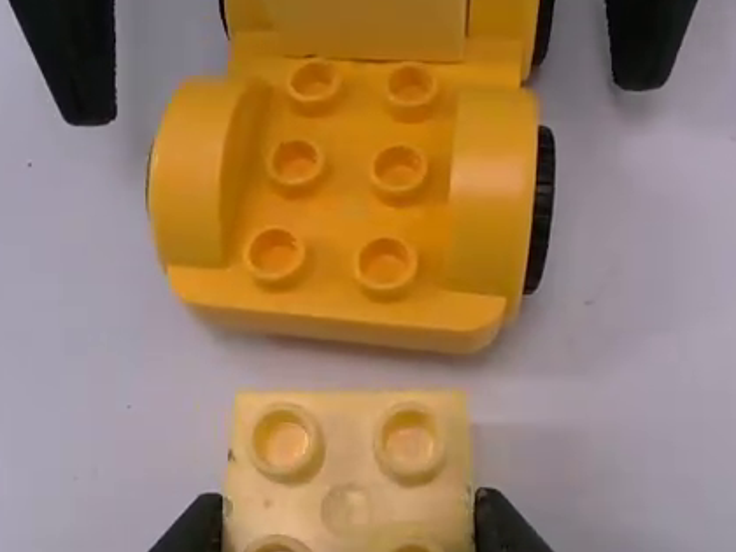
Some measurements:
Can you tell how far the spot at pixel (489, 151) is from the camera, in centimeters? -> 9.2
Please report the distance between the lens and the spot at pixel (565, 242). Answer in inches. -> 4.8
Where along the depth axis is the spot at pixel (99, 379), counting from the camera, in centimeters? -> 11.8
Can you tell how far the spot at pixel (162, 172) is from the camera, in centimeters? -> 9.8
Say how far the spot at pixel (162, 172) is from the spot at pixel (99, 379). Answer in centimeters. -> 4.2
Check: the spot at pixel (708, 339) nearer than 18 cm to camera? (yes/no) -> yes
